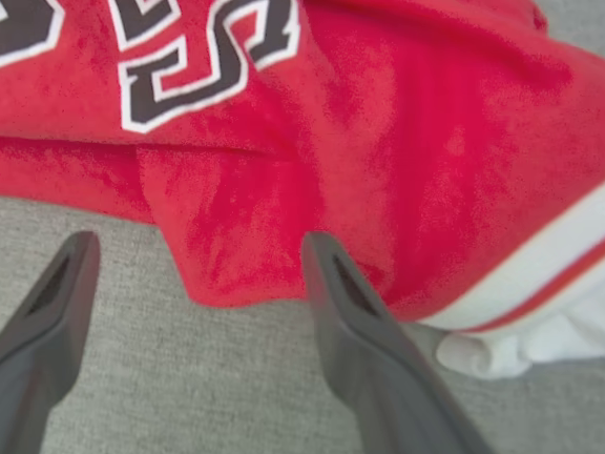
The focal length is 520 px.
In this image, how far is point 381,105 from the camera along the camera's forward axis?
0.143m

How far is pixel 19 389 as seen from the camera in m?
0.065

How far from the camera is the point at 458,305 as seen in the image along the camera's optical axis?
0.142 m

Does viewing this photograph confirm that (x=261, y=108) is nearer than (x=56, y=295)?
No

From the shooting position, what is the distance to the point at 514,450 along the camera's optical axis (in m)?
0.161

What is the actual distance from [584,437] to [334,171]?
10.9 cm

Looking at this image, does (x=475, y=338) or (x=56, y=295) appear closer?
(x=56, y=295)

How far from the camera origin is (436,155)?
0.142 metres

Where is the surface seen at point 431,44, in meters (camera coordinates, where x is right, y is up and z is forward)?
(0.034, 0.049, 0.146)

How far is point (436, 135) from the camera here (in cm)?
14.3

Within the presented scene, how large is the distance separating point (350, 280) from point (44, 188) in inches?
4.08

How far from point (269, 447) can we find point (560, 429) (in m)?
0.085

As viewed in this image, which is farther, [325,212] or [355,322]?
[325,212]

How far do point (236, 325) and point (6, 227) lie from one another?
0.079m

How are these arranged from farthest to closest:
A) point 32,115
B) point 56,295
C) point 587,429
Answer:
point 587,429
point 32,115
point 56,295

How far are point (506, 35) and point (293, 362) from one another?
0.104 m

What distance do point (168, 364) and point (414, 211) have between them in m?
0.080

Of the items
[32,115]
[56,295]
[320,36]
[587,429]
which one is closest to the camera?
[56,295]

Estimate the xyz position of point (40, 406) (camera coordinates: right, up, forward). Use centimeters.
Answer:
(-3.8, -2.6, 6.9)

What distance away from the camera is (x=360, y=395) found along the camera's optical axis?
0.083 meters

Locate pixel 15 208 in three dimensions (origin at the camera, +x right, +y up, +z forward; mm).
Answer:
(-91, 6, 150)

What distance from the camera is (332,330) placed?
3.51 inches

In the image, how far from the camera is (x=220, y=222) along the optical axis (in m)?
0.142
